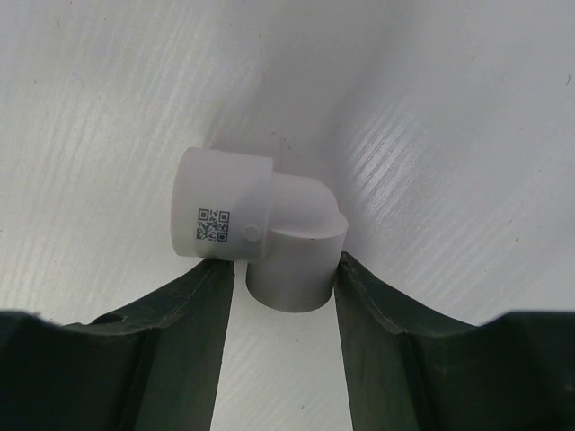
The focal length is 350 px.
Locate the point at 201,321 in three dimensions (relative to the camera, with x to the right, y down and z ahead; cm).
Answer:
(-2.4, 2.9, 9.7)

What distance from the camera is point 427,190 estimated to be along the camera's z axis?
138 mm

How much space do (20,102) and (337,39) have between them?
0.379ft

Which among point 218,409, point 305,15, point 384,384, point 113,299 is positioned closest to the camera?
point 384,384

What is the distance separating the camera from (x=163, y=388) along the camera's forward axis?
6.9 cm

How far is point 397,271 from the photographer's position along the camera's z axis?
153 mm

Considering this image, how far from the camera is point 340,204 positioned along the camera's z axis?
141 mm

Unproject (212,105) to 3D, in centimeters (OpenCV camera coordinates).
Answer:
(-2.7, -3.9, 12.6)

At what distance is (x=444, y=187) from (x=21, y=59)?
161mm

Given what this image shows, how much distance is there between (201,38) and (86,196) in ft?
0.252

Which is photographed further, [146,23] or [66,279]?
[66,279]

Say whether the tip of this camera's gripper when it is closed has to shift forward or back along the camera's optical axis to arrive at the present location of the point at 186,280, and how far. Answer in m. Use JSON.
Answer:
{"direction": "back", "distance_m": 0.043}

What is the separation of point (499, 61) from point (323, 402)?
175mm

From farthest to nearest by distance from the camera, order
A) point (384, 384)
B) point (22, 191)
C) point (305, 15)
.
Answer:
point (22, 191) → point (305, 15) → point (384, 384)

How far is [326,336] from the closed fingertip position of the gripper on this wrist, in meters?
0.049

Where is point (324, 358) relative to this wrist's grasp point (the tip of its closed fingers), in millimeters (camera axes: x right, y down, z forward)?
(21, 53, 24)

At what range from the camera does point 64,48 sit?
0.119m

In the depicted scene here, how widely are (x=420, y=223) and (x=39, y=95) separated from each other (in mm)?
152

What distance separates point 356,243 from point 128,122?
3.97 inches

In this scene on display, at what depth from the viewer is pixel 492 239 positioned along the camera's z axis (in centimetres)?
14.7

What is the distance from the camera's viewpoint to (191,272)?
11.3 centimetres

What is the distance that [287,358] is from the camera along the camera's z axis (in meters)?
0.173

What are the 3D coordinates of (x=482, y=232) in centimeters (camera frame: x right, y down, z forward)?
(8.1, 0.7, 14.5)

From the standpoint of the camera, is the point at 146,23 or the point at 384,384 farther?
the point at 146,23

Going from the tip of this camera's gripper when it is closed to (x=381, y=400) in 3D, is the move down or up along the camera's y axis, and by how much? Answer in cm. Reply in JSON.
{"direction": "down", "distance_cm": 2.1}

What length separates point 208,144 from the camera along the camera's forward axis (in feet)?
0.433

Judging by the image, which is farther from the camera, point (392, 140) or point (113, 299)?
point (113, 299)
